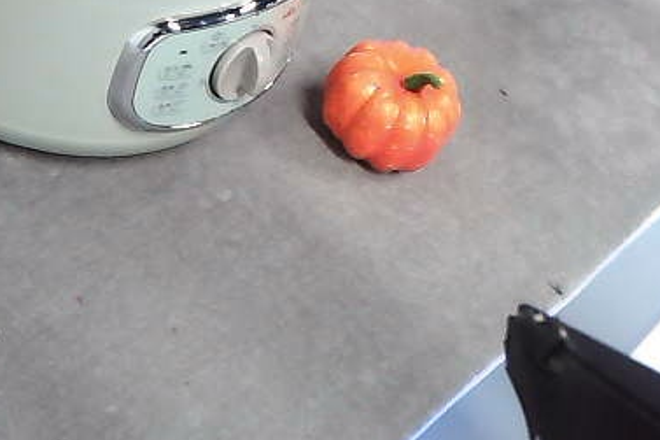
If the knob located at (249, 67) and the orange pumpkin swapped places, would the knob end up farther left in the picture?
no
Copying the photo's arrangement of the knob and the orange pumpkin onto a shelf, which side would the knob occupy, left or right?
left
